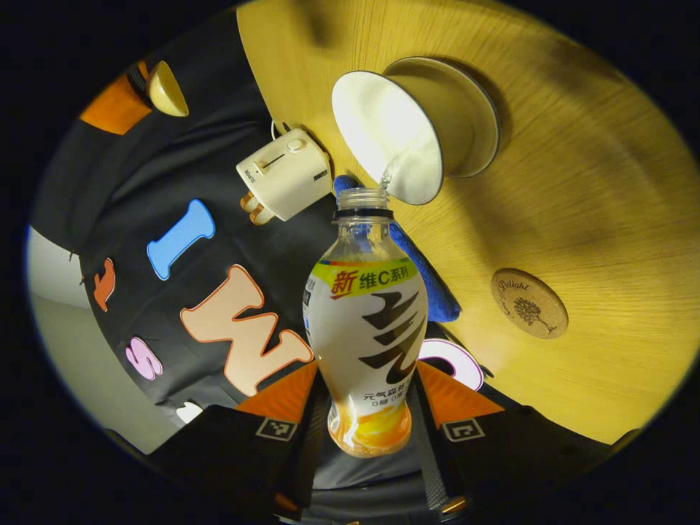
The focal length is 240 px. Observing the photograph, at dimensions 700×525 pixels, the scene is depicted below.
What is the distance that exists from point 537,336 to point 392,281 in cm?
22.1

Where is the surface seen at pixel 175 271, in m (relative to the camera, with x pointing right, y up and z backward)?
(-0.577, -0.028, -0.607)

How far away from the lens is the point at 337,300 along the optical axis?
80mm

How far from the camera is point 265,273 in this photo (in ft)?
2.035

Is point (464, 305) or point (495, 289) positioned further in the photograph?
point (464, 305)

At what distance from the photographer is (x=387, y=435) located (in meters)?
0.096

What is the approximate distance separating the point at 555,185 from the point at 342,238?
118 mm

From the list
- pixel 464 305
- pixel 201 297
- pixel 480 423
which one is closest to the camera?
pixel 480 423

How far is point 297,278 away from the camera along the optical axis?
2.061 feet

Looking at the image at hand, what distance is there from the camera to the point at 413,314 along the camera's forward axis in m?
0.083

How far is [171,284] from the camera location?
23.57 inches

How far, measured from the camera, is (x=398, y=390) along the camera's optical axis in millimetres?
92

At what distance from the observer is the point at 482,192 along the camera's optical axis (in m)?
0.140

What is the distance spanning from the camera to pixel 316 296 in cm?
8.5

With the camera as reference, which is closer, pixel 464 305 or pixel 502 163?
pixel 502 163

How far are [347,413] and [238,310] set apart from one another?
1.928 feet

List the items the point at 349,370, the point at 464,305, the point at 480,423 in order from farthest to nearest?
the point at 464,305 > the point at 349,370 > the point at 480,423

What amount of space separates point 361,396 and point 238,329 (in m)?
0.608

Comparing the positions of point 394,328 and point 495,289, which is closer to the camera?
point 394,328

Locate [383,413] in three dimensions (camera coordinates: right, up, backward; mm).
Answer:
(15, -86, -93)

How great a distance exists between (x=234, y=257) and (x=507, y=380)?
758 millimetres

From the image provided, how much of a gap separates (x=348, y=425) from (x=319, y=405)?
31 mm

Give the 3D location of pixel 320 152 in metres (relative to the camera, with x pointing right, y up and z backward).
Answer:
(-0.058, 0.230, -0.385)
